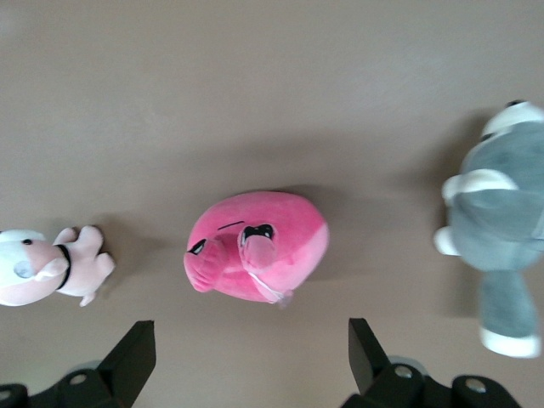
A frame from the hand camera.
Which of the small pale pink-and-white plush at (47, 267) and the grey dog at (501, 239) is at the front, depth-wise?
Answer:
The grey dog sits closer.
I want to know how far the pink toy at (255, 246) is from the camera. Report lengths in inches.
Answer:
12.6 in, roughly.
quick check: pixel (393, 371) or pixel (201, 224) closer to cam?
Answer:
Pixel (393, 371), by the look of it.
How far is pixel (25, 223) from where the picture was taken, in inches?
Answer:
It's 24.6 in away.
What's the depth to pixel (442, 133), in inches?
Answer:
It's roughly 16.6 in from the lens.
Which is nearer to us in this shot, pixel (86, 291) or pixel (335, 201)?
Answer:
Closer: pixel (335, 201)
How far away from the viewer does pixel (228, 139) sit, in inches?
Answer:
About 19.3 in.
